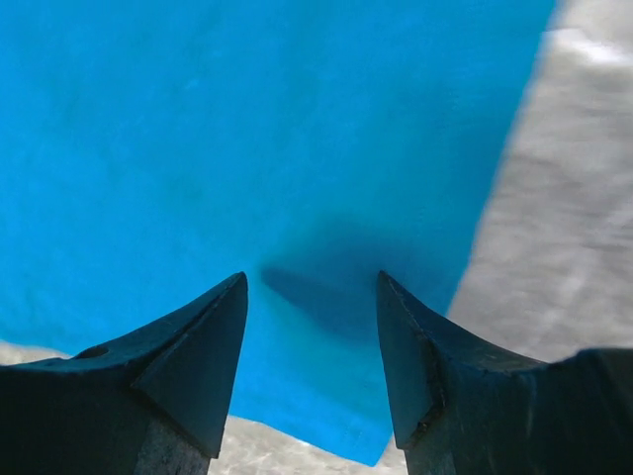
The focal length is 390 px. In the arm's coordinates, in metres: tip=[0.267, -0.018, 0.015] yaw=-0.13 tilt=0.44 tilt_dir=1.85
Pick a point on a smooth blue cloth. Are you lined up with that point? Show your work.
Smooth blue cloth: at (309, 145)
Where the gripper would land: (314, 273)
Error right in the picture ≈ -0.002 m
Error up in the picture ≈ 0.051 m
Picture right, in the arm's axes = (cos(yaw), sin(yaw)) = (cos(-0.13), sin(-0.13)) = (0.992, -0.130)
Picture up, in the arm's axes = (-sin(yaw), cos(yaw)) = (0.130, 0.992)
Move = error right * picture right + error up * picture up = -0.002 * (0.992, -0.130) + 0.051 * (0.130, 0.992) = (0.005, 0.051) m
Target = tip + move = (0.267, -0.018) + (0.005, 0.051) = (0.272, 0.033) m
Distance to move = sqrt(0.005^2 + 0.051^2) = 0.051 m
Lined up (within 0.02 m)? 0.051 >= 0.02, so no
